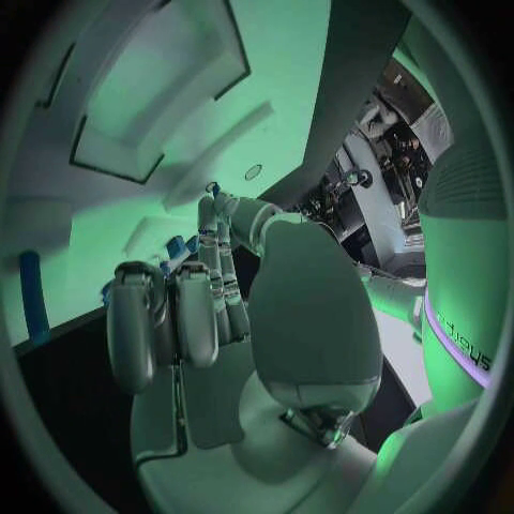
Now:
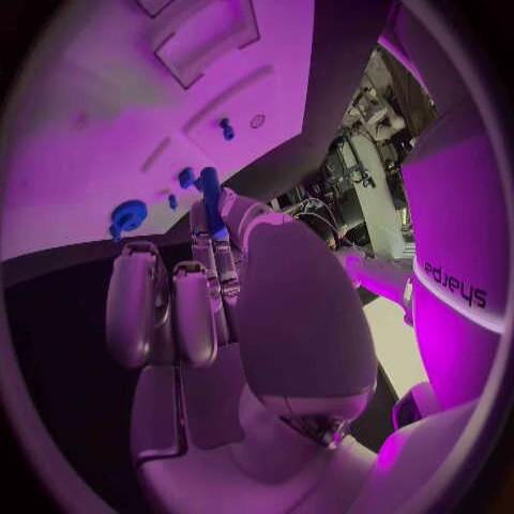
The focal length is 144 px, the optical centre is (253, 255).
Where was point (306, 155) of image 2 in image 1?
[306, 180]
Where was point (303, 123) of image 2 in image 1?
[304, 155]
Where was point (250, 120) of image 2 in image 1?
[243, 174]
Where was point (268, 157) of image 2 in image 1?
[266, 195]
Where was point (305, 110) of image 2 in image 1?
[307, 143]
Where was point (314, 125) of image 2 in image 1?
[315, 154]
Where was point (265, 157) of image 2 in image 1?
[262, 196]
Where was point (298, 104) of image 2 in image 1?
[299, 140]
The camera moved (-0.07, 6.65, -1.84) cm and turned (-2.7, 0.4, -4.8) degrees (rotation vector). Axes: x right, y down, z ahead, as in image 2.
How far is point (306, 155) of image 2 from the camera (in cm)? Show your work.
Match in image 1: (306, 180)
Lens distortion: too large to triangulate
Estimated depth ≈ 36.8 cm
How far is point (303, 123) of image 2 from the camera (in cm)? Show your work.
Match in image 1: (304, 155)
Lens distortion: too large to triangulate
Estimated depth ≈ 22.2 cm
